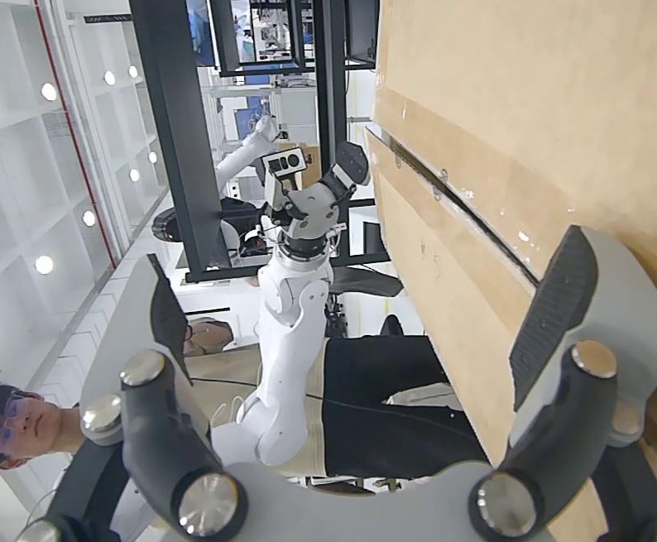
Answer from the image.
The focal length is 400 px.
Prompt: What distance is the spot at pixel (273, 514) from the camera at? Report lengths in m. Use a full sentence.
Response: The spot at pixel (273, 514) has a depth from the camera of 0.061 m.

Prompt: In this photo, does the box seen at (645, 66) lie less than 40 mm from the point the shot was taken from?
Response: No.

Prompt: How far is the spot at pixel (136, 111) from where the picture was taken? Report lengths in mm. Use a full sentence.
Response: The camera is separated from the spot at pixel (136, 111) by 5511 mm.

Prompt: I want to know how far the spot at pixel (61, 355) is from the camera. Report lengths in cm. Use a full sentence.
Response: Along the camera's viewing axis, the spot at pixel (61, 355) is 480.8 cm out.

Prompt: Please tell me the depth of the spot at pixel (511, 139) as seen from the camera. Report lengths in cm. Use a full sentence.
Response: Relative to the camera, the spot at pixel (511, 139) sits at a depth of 12.8 cm.

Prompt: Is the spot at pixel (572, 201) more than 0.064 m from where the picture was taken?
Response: Yes.

